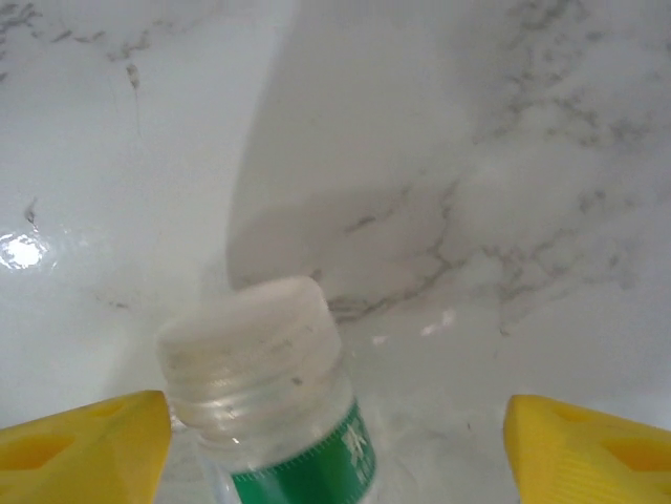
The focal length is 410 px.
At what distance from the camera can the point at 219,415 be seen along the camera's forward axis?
0.091 m

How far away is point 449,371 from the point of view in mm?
131

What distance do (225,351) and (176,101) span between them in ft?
0.205

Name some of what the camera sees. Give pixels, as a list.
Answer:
- clear bottle [273,399]

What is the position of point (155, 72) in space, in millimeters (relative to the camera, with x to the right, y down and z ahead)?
(-44, -45, 100)

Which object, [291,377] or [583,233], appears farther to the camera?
[583,233]

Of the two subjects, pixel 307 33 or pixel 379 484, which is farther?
pixel 379 484

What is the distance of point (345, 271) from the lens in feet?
0.388

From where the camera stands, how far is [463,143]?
11.3 centimetres

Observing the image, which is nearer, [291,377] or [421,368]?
[291,377]

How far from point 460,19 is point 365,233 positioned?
6.0 centimetres

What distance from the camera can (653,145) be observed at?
0.392ft

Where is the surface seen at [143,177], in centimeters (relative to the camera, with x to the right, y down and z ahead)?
(-5.0, -2.0, 10.6)

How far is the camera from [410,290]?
122 millimetres

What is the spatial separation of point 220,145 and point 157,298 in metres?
0.046

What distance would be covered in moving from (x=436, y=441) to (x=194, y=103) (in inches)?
4.97

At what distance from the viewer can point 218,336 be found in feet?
0.318

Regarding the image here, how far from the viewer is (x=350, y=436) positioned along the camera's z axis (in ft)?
0.311
